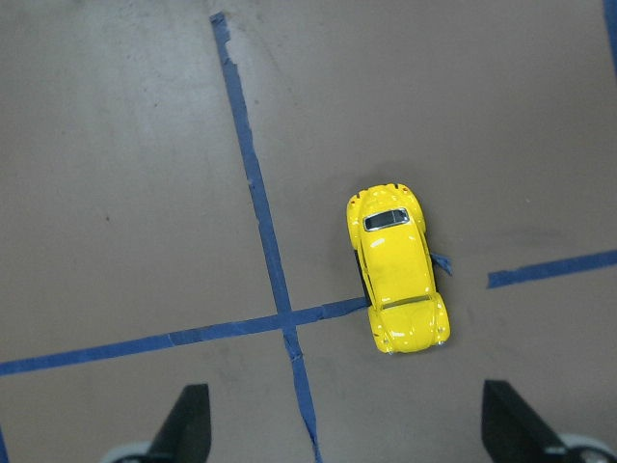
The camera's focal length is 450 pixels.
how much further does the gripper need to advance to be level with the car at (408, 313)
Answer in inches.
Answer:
4.4 in
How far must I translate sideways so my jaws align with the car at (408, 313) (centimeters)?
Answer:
4.7 cm right
